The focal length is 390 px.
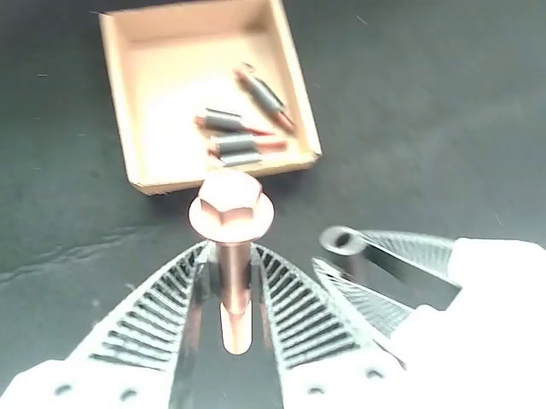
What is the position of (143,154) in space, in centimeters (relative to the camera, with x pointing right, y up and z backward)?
(-10.9, 3.8, -34.7)

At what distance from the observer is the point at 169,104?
0.367 meters

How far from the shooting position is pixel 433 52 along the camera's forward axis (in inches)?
16.45

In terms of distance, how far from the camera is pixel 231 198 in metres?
0.101

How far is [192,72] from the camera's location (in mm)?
380

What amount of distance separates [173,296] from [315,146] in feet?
0.886

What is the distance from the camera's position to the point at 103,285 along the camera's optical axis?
0.311 metres

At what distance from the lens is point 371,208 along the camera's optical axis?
36.2 centimetres

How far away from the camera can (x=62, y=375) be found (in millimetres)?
74

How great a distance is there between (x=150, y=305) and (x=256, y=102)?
0.309 meters

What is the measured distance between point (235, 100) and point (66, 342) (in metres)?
0.250

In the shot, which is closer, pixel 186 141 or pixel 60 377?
pixel 60 377

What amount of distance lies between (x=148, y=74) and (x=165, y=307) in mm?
323

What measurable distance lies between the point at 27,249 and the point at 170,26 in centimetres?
24.0

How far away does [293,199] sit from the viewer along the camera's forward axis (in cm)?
35.5

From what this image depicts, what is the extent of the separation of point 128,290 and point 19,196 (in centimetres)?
12.0

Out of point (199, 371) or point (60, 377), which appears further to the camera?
point (199, 371)

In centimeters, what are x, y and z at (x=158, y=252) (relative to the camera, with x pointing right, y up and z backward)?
(-9.1, -4.7, -32.9)

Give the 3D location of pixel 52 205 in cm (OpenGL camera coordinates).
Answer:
(-17.6, -0.7, -32.3)

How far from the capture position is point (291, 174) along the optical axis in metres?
0.362
